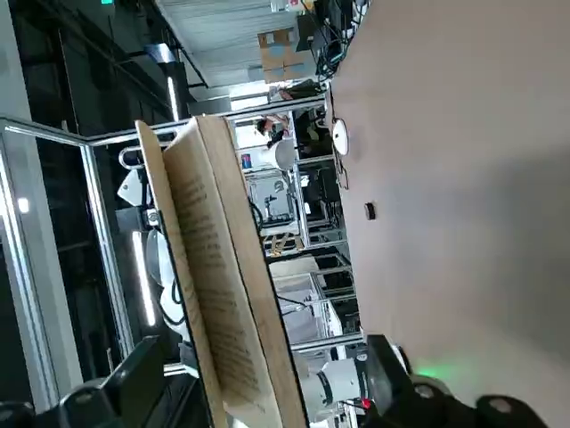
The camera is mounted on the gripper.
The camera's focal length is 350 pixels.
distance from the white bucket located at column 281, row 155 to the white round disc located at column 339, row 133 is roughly 0.257 m
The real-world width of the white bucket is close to 0.124 m.
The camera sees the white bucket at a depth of 1.236 m.
